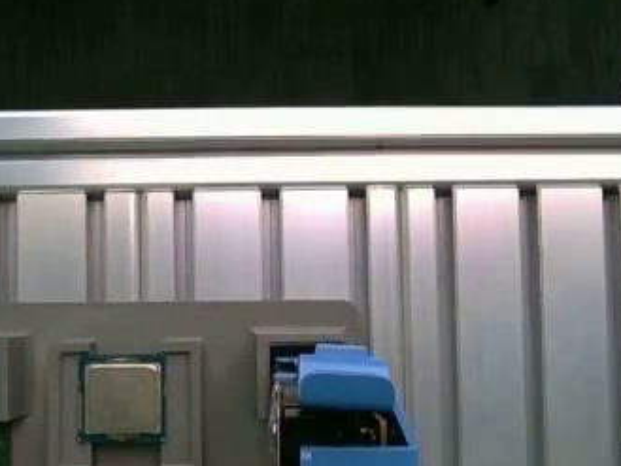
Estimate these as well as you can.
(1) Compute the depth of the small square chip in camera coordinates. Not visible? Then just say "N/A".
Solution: About 0.306m
